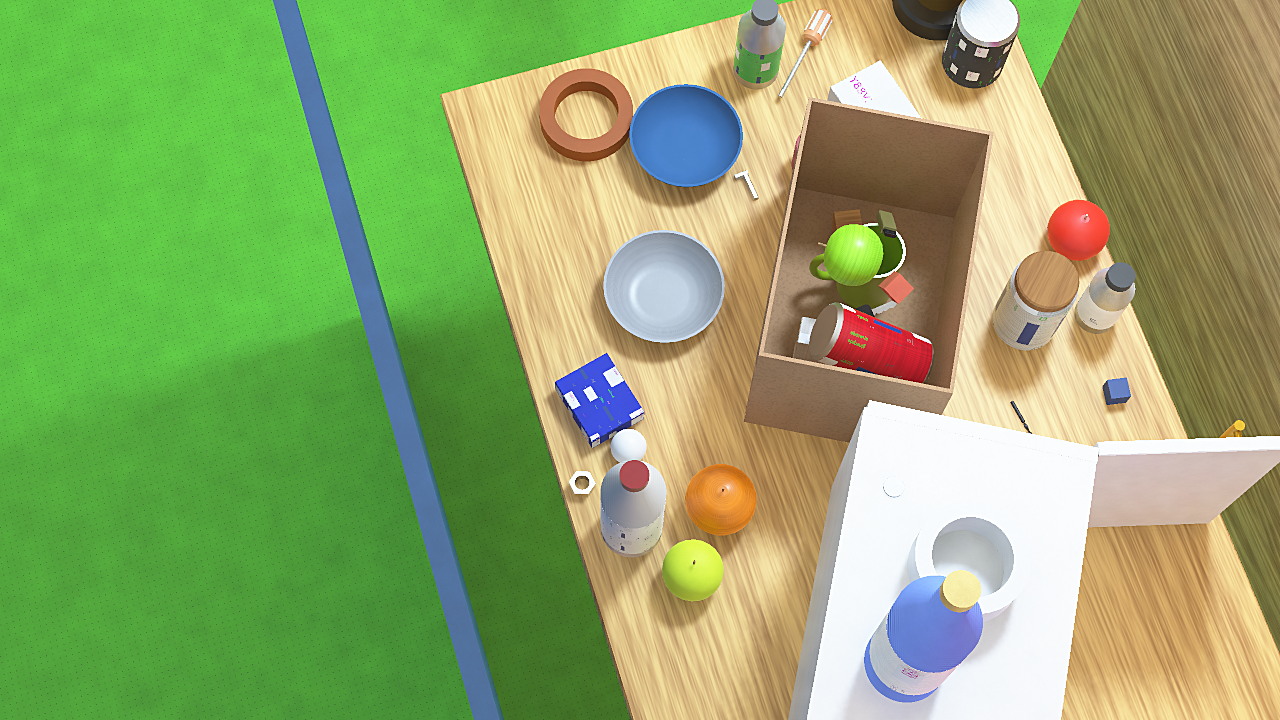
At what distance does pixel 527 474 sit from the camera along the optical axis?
2.78 meters

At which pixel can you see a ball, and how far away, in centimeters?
[628, 445], 209.4 centimeters

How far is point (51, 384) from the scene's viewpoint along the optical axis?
2813 mm

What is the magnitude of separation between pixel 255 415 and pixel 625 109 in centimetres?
86.4

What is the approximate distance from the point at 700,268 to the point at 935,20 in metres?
0.42

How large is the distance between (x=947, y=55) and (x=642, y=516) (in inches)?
28.02

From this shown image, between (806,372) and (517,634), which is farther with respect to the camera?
(517,634)

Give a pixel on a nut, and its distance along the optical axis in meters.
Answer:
(582, 476), 2.113 meters

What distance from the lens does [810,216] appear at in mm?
2231

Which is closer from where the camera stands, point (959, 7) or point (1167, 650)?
point (1167, 650)

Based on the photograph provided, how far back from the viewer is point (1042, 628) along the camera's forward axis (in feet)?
5.86

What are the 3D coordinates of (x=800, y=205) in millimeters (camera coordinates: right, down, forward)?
(188, -181, 2235)

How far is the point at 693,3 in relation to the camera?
3048 mm

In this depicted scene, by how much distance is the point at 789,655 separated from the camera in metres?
2.06

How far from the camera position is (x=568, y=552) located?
2.74 metres

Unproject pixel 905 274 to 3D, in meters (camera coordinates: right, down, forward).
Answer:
(0.307, -0.099, 2.208)

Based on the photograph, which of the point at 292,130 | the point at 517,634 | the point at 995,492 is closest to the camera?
the point at 995,492

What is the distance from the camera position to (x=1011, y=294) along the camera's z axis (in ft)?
6.86

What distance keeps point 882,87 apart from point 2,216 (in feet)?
4.70
